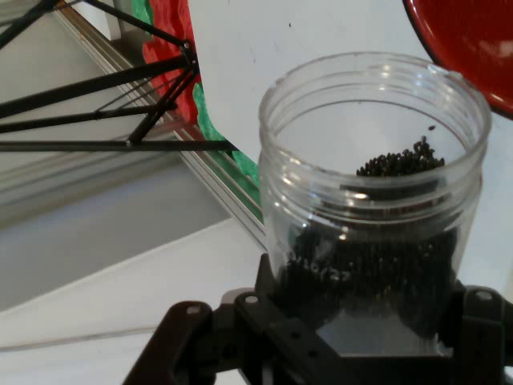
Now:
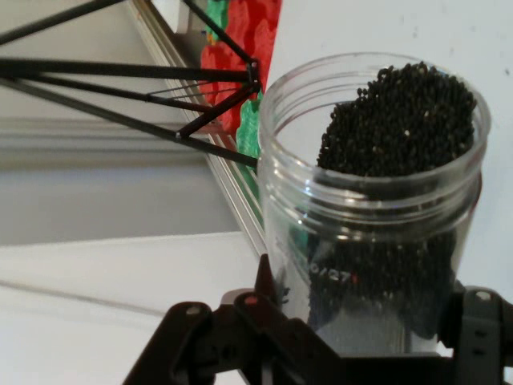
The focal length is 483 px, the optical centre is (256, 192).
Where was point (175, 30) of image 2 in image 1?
[109, 38]
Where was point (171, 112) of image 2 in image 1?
[131, 120]
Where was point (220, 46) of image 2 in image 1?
[155, 38]
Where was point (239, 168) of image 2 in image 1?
[212, 155]
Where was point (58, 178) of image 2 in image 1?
[36, 224]
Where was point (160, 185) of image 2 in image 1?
[141, 198]
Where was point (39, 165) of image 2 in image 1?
[15, 217]
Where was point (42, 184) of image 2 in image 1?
[22, 236]
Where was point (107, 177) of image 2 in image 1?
[86, 207]
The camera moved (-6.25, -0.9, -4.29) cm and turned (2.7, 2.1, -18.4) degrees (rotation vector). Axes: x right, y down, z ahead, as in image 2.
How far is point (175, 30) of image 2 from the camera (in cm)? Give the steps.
In image 1: (109, 38)
Lens distortion: small
With the camera's turn undone = (109, 38) rotated by (-2.7, -2.1, 18.4) degrees = (145, 20)
Disparity in x = 145 − 175 = -30 px
Pixels from centre = 145 − 256 = -111 px
Depth = (focal length × move right − pixels from centre × move ahead) / disparity = (483 × (-6.25) − (-111) × (-4.29)) / (-30) = (-3018.75 − 476.19) / (-30) = -3494.94 / (-30) = 116.5 cm
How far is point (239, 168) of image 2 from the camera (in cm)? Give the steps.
In image 1: (212, 155)
Lens distortion: small
With the camera's turn undone = (212, 155) rotated by (-2.7, -2.1, 18.4) degrees = (205, 163)
Disparity in x = 205 − 239 = -34 px
Pixels from centre = 205 − 256 = -51 px
Depth = (focal length × move right − pixels from centre × move ahead) / disparity = (483 × (-6.25) − (-51) × (-4.29)) / (-34) = (-3018.75 − 218.79) / (-34) = -3237.54 / (-34) = 95.2 cm
